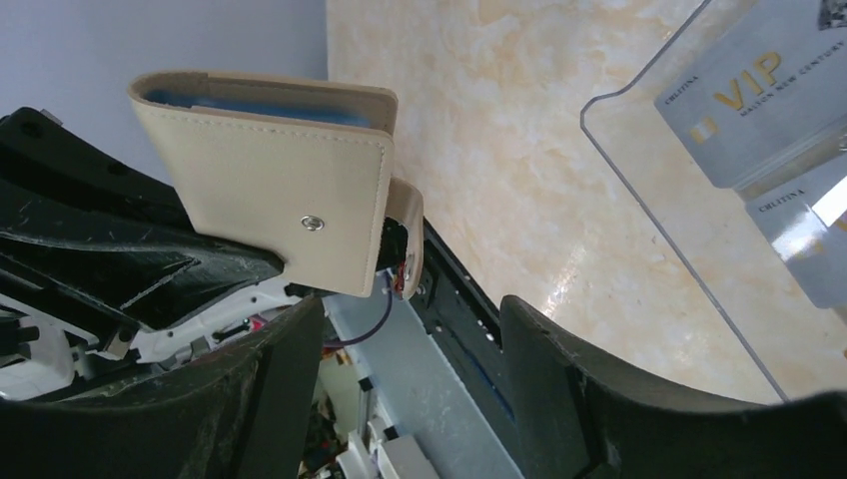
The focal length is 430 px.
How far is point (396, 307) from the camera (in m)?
0.672
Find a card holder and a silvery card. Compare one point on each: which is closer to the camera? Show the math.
Card holder: pixel (281, 174), depth ~ 13.9 cm
Silvery card: pixel (757, 97), depth ~ 17.7 cm
Compare the depths: 13.9 < 17.7
Answer: card holder
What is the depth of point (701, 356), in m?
0.251
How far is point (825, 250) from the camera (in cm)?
17.6
